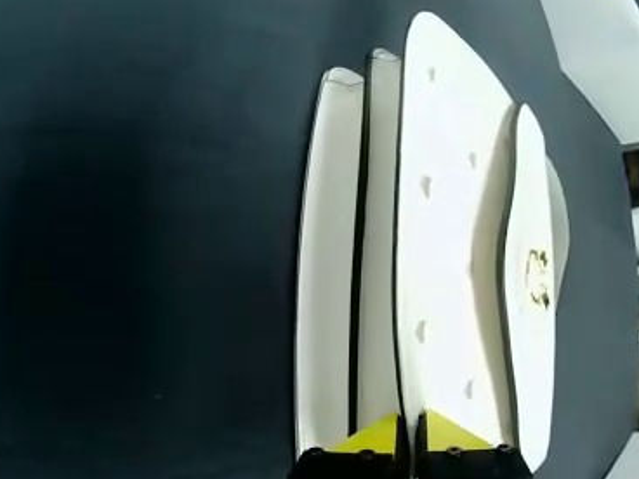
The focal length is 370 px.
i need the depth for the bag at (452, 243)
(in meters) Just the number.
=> 0.120
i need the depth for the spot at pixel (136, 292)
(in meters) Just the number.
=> 0.117
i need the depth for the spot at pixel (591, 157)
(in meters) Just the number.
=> 0.387
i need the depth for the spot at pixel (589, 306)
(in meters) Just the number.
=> 0.312
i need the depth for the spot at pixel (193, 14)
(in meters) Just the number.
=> 0.139
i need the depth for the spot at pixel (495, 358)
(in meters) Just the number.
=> 0.125
